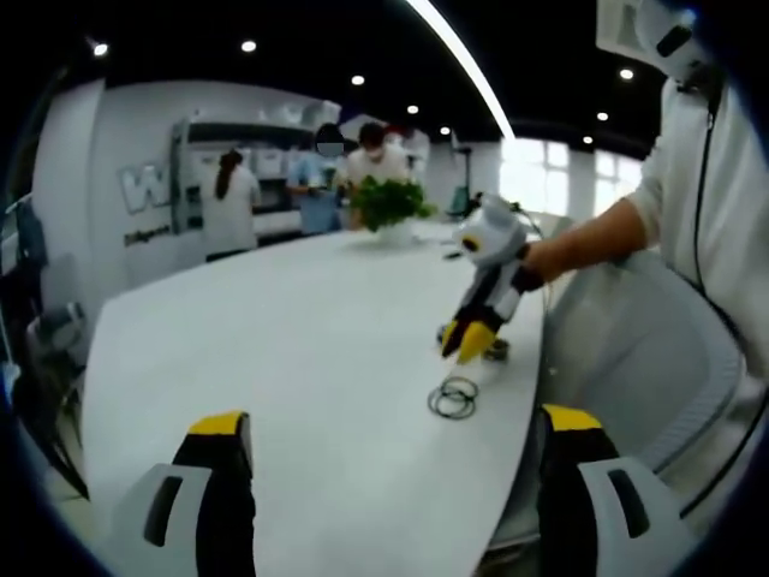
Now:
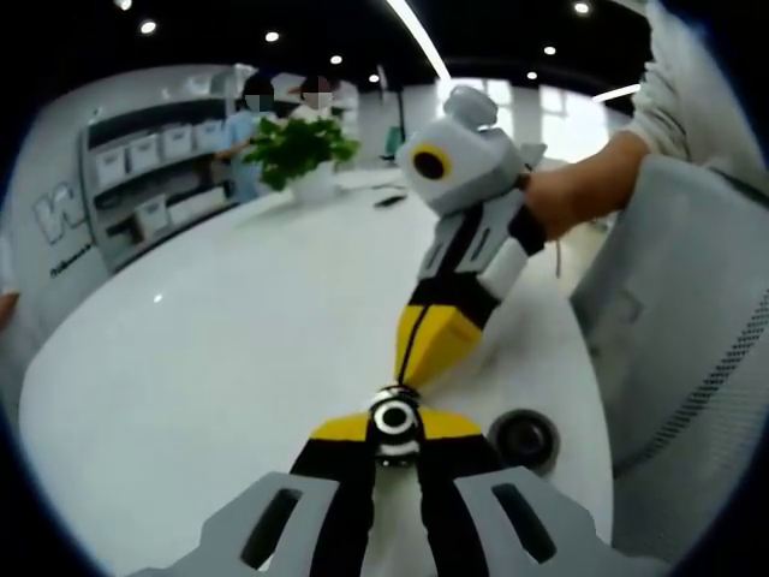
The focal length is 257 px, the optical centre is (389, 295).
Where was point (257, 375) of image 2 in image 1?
[389, 321]
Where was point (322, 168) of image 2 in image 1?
[407, 222]
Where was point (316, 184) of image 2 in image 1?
[400, 232]
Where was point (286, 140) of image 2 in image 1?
[383, 196]
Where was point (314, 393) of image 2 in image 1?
[417, 328]
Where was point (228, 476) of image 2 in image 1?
[380, 348]
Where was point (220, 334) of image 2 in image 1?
[361, 306]
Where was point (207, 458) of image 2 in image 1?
[367, 344]
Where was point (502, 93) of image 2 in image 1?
[561, 156]
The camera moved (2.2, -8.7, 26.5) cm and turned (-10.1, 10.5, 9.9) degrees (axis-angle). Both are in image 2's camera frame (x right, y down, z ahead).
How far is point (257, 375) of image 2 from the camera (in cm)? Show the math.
Same point in image 1: (389, 321)
Lens distortion: too large to triangulate
Estimated depth: about 17.3 cm
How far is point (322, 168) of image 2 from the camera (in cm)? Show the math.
Same point in image 1: (407, 222)
Lens distortion: too large to triangulate
Estimated depth: about 68.5 cm
